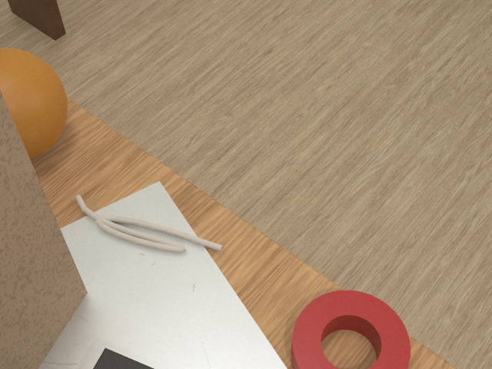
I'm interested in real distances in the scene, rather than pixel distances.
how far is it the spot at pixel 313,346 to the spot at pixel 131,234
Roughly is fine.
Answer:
approximately 13 cm
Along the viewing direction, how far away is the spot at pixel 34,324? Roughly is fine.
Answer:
approximately 35 cm
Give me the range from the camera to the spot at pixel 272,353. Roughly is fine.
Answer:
approximately 37 cm
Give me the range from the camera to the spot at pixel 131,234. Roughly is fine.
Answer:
approximately 42 cm
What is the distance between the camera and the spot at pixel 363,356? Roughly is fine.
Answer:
approximately 37 cm
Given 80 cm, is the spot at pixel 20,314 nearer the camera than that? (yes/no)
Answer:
yes
